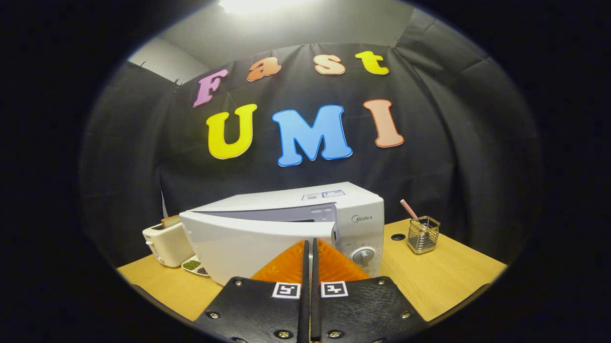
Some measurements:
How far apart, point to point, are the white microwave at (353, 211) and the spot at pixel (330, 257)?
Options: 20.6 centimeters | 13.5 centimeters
13.5 centimeters
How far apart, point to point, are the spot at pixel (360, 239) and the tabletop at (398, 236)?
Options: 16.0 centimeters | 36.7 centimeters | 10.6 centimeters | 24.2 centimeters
36.7 centimeters
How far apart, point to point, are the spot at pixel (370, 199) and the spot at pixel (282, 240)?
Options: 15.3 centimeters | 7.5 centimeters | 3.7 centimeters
15.3 centimeters
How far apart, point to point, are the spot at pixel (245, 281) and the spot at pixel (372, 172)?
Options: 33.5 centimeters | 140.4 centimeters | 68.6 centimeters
68.6 centimeters
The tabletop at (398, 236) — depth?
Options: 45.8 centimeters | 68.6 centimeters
45.8 centimeters
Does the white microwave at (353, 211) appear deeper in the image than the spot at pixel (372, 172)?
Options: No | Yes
No
